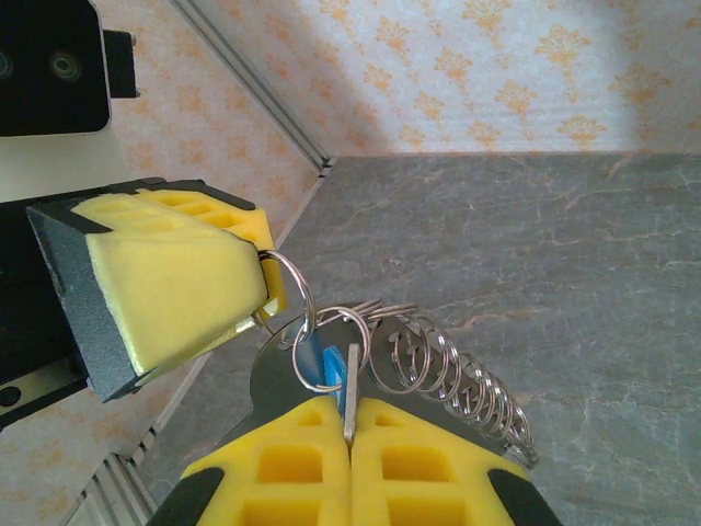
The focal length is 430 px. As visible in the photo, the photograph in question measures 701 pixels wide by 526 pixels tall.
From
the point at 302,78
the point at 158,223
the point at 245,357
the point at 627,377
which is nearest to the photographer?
the point at 158,223

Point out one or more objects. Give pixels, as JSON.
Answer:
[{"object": "keyring", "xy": [291, 287]}, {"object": "key", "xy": [320, 362]}]

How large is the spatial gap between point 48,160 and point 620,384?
46.6 centimetres

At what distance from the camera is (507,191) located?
0.61 m

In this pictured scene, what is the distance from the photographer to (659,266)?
44.2 cm

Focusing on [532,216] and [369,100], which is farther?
[369,100]

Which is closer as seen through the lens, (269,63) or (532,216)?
(532,216)

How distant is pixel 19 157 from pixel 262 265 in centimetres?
9.9

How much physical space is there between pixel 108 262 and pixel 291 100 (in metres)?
0.84

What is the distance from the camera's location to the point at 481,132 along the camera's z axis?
2.153 ft

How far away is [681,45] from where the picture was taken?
1.354ft

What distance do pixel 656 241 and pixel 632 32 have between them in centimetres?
21.6

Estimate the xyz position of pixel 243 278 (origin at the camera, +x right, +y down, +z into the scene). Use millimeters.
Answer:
(-25, 4, 98)

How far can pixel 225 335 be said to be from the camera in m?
0.12

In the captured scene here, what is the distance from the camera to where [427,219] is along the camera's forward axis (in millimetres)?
669

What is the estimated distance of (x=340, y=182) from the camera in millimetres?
867

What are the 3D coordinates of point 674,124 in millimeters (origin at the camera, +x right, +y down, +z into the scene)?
(362, -153, 481)

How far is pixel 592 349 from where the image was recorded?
0.43 metres
